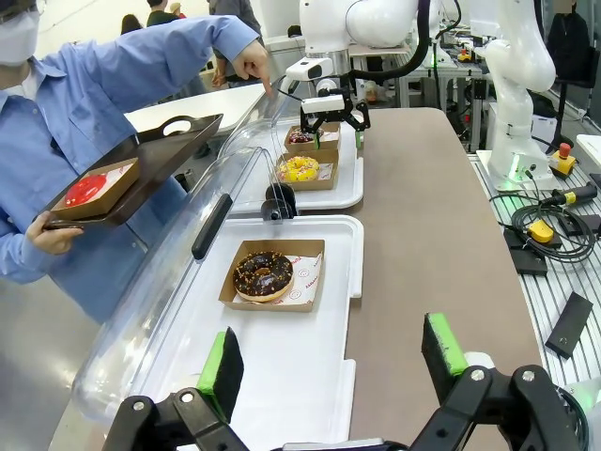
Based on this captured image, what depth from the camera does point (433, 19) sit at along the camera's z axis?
185.2 cm

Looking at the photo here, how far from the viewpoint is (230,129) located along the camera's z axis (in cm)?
119.4

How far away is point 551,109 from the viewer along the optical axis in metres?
1.760

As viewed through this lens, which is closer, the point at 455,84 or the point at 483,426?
the point at 483,426

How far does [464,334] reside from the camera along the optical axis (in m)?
0.404

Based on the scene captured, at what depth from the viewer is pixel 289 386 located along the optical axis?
0.387m

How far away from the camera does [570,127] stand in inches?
101.80

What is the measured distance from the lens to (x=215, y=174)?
1.533 feet

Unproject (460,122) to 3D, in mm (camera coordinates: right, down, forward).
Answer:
(1289, -865, 2439)

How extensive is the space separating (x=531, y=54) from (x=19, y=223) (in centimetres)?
111.9

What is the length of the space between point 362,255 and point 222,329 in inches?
9.32

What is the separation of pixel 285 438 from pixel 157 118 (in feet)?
5.000

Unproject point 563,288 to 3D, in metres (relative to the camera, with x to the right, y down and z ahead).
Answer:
(0.563, 0.125, 0.565)

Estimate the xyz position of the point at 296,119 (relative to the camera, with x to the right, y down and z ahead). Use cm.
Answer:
(-1.1, -33.2, 98.9)

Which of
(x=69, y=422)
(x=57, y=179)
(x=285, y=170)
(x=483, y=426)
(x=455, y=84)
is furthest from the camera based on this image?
(x=455, y=84)

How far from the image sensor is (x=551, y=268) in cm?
60.8

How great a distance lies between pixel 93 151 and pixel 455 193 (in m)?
0.724

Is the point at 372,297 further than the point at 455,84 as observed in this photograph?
No

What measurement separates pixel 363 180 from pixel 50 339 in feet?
6.875

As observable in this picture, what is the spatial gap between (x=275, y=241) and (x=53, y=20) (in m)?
5.069

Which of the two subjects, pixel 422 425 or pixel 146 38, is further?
pixel 146 38

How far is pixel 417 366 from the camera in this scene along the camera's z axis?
0.384 metres

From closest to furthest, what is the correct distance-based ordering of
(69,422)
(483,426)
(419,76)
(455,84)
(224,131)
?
(483,426) → (69,422) → (224,131) → (419,76) → (455,84)
